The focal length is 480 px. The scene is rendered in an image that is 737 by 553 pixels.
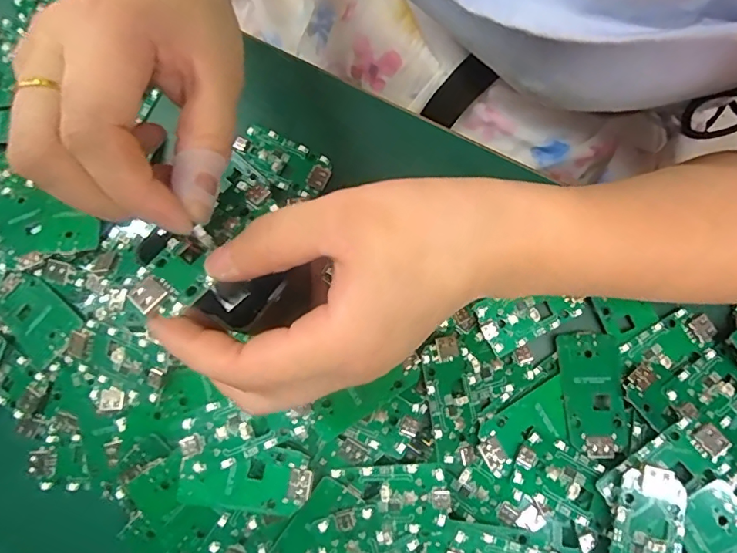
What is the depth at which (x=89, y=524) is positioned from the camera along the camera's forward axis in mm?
284

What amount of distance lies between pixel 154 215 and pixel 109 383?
0.138m

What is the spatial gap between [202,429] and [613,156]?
0.313 meters

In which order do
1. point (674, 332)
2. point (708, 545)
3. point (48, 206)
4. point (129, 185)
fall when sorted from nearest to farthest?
1. point (129, 185)
2. point (708, 545)
3. point (674, 332)
4. point (48, 206)

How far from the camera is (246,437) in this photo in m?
0.239

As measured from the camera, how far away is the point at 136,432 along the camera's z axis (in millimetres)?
265

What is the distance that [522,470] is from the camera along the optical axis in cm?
23.8

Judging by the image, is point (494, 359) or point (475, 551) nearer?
point (475, 551)

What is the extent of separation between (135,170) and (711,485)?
27.7 cm

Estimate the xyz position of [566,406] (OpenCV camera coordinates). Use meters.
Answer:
(0.104, 0.068, 0.248)

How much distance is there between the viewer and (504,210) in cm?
16.3

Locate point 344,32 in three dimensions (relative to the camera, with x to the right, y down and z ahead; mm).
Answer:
(-16, -174, 343)

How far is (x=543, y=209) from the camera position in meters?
0.167

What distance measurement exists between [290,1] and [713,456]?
48.0 centimetres

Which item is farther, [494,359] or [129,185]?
[494,359]

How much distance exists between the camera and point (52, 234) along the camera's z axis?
295mm

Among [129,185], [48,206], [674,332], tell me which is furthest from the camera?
[48,206]

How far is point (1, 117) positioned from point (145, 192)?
0.803 ft

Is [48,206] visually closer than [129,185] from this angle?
No

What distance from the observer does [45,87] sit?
15.3 centimetres

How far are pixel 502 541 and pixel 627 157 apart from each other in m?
0.256

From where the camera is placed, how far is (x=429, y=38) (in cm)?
30.9

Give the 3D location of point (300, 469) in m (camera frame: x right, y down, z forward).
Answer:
(-0.032, 0.092, 0.234)
